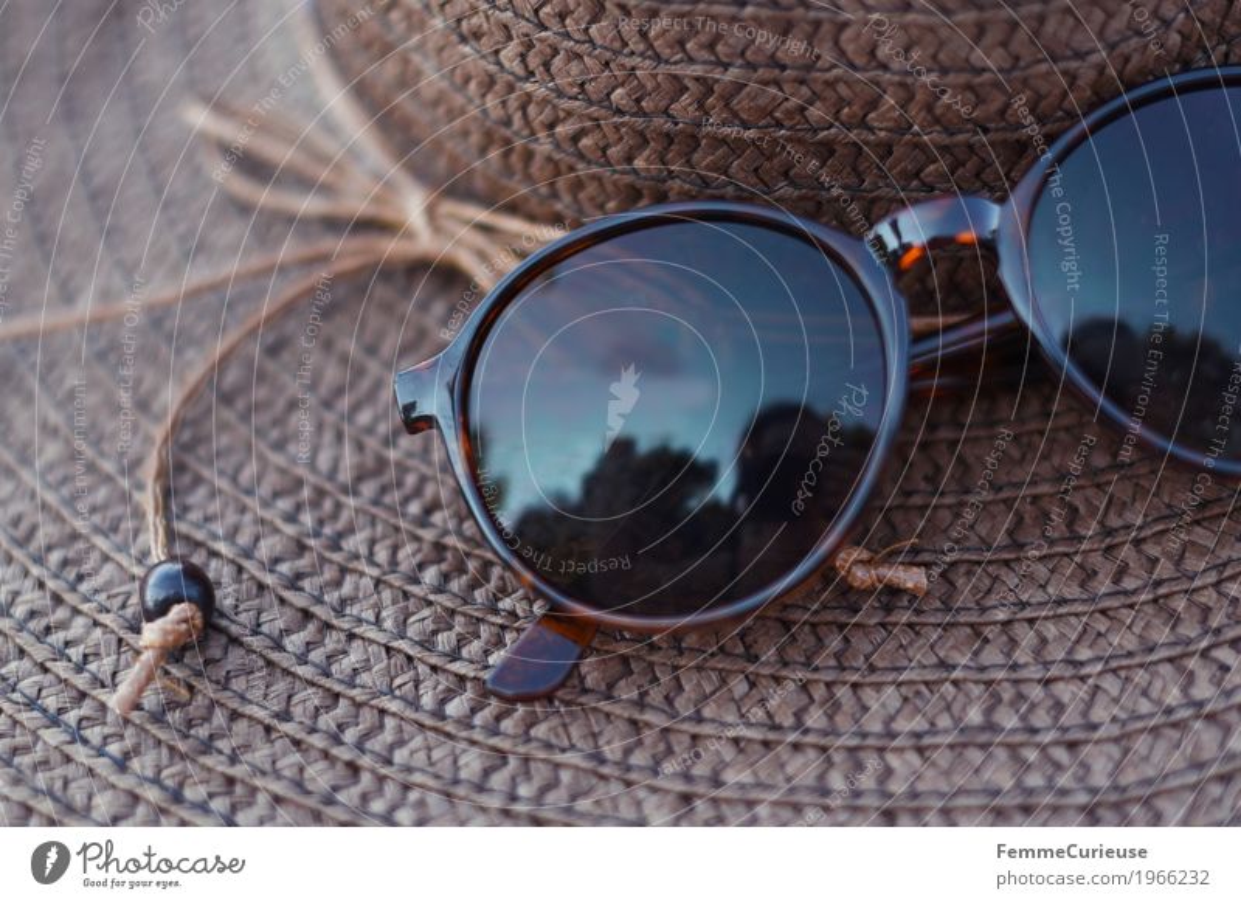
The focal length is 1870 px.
the depth at the black bead?
Answer:
22.9 cm
Where along the depth axis is the dark sunglass lens at (675,415), counting from the camera?
Answer:
22.4 cm
What's the straight distance from the black bead at (176,588) over to the dark sunglass lens at (675,415)?
Answer:
6.5 cm
